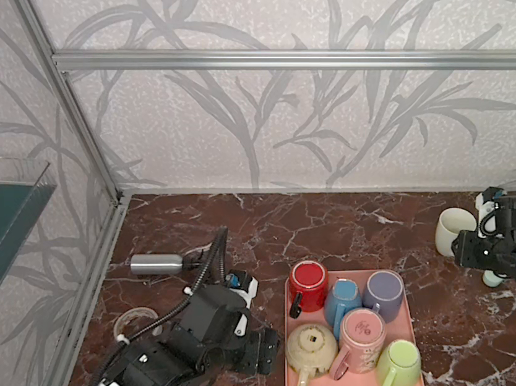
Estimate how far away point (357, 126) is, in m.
1.133
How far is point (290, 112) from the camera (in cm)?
109.8
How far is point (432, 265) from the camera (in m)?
1.090
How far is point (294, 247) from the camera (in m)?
1.122
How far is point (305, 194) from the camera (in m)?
1.253
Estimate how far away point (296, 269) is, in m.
0.976
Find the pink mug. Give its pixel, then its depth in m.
(362, 327), 0.854 m
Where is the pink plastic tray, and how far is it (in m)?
(401, 328), 0.982 m
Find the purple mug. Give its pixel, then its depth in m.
(384, 288), 0.946 m
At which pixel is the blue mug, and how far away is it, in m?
(344, 294), 0.910 m
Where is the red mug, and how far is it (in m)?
(308, 277), 0.961 m
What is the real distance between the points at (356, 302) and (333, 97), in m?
0.487
